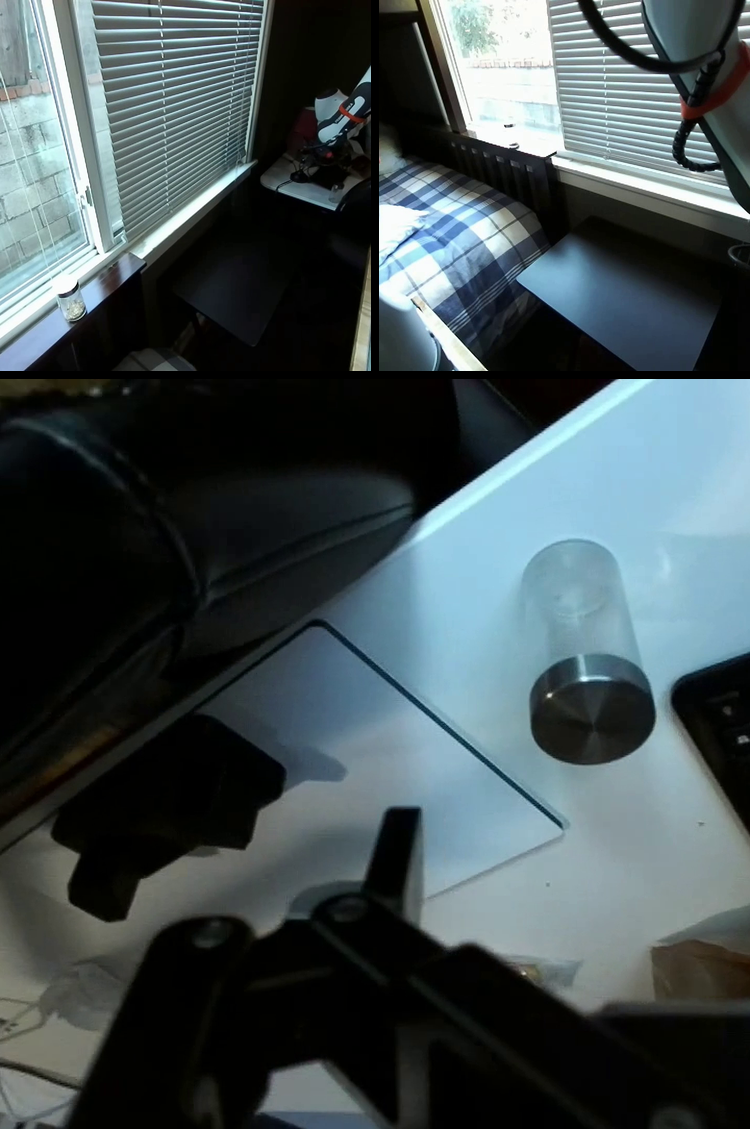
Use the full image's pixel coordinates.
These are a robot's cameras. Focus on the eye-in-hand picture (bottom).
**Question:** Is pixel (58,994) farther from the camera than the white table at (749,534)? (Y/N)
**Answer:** Y.

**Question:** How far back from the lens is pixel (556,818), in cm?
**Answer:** About 43.4 cm.

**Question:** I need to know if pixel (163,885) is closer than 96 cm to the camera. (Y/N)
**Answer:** Y.

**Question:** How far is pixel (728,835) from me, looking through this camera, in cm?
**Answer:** Maybe 43.6 cm.

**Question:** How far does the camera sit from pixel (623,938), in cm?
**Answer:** The depth is 52.8 cm.

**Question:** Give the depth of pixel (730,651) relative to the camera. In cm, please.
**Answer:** The camera is 33.7 cm from pixel (730,651).

